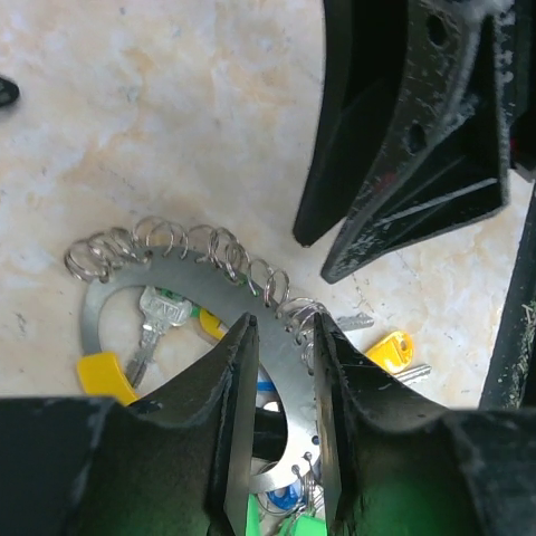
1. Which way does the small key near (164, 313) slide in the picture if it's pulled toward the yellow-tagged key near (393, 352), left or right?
right
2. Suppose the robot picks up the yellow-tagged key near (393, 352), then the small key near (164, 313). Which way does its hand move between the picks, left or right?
left
